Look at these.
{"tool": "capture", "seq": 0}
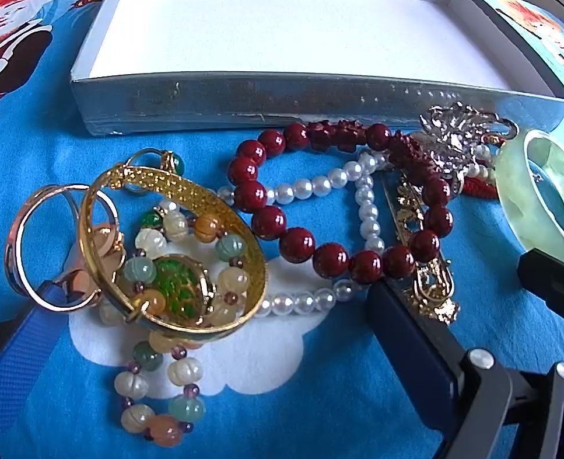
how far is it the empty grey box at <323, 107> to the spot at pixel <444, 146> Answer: My estimate is 5.5 cm.
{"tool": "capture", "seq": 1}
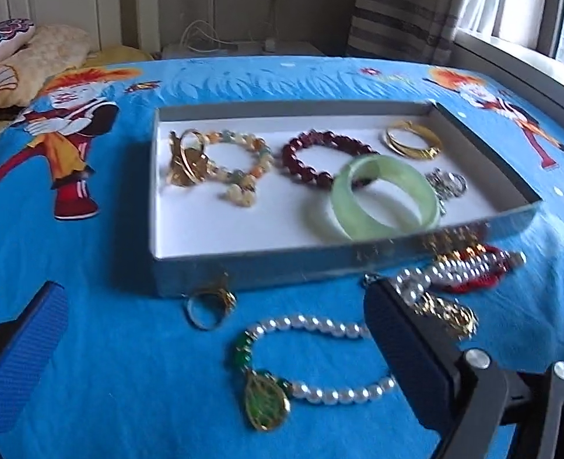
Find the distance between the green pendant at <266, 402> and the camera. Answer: Maybe 14.7 cm.
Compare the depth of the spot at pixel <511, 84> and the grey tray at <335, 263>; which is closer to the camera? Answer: The grey tray at <335, 263>.
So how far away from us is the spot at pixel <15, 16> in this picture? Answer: Roughly 76.8 cm from the viewpoint.
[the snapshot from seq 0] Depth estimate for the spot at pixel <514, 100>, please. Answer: The depth is 15.8 cm.
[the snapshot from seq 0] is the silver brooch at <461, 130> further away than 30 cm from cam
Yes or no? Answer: no
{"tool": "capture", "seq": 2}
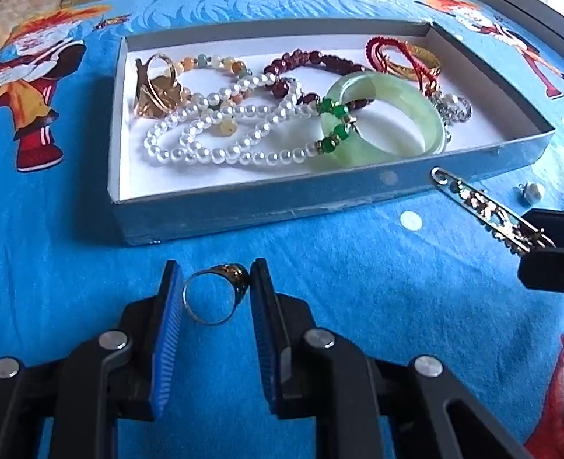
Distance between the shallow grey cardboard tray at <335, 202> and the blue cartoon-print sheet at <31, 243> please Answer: Roughly 15.1 cm.
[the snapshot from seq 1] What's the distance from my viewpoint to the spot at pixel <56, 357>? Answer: 14.3 cm from the camera.
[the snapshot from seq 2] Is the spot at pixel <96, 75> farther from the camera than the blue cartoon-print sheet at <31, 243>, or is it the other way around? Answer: The farther one is the spot at pixel <96, 75>.
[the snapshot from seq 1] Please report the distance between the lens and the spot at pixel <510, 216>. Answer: It's roughly 22.6 cm from the lens.
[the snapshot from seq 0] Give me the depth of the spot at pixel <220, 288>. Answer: Close to 10.6 cm.
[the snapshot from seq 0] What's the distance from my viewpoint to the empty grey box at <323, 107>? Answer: 14.4 cm or so.
